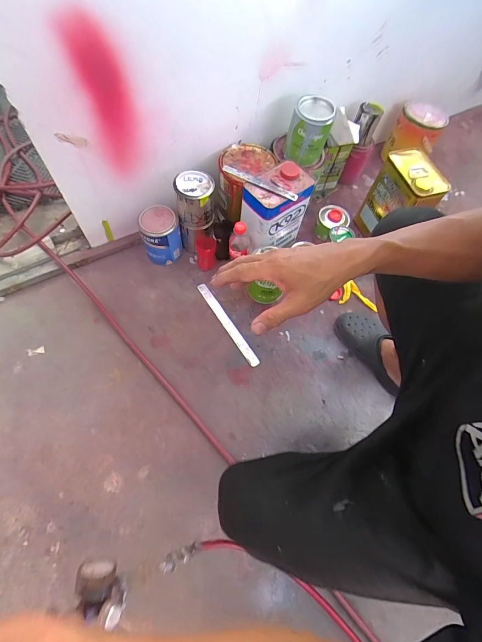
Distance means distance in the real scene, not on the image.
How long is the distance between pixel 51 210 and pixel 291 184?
2.548ft

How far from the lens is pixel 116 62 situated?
1.907ft

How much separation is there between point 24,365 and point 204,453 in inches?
19.74

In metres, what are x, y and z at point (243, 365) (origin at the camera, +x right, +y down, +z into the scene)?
(0.006, 0.116, 0.815)

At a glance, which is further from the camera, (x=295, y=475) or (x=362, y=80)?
(x=362, y=80)

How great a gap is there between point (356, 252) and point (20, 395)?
80.9cm

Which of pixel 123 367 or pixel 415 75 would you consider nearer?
pixel 123 367

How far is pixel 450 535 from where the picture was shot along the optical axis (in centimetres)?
39.1

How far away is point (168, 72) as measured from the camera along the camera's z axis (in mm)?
679

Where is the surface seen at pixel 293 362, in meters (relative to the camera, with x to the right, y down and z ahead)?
(0.140, 0.111, 0.835)

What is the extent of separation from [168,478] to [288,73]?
3.363ft

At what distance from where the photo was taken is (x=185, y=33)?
0.529m

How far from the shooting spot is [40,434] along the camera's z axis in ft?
2.305

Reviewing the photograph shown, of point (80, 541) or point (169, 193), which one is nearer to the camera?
point (80, 541)

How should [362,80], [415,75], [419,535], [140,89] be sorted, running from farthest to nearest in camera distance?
[415,75] > [362,80] > [140,89] > [419,535]

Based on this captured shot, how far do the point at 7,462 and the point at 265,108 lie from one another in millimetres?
1085

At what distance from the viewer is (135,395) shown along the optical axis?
2.472 feet

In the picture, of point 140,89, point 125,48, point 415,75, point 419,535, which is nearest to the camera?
point 419,535

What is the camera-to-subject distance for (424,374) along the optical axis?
1.535ft

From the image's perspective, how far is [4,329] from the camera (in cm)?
81.2

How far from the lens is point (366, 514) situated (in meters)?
0.421

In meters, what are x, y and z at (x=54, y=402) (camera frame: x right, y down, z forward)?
(-0.445, 0.194, 0.742)

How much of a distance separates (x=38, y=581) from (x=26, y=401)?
0.363 metres
